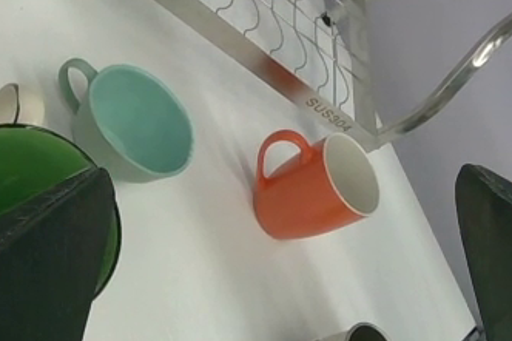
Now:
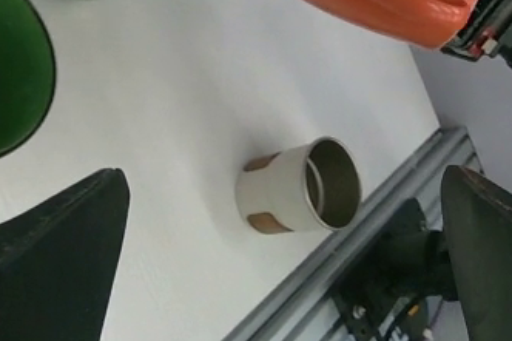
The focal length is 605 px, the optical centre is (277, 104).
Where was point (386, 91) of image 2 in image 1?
[419, 285]
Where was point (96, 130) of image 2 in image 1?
[140, 310]
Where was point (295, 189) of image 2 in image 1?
out of view
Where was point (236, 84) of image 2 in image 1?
[273, 271]
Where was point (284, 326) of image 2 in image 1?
out of view
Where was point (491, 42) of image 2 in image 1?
out of view
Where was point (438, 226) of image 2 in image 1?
out of view
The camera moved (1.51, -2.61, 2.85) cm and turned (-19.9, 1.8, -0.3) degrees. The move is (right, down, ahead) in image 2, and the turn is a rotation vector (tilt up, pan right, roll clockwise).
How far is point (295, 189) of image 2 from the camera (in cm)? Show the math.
Match in image 1: out of view, so can't triangulate
Estimated depth ≈ 47.3 cm
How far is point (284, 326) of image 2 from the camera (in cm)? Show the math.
Match in image 1: out of view, so can't triangulate
Estimated depth ≈ 52.9 cm
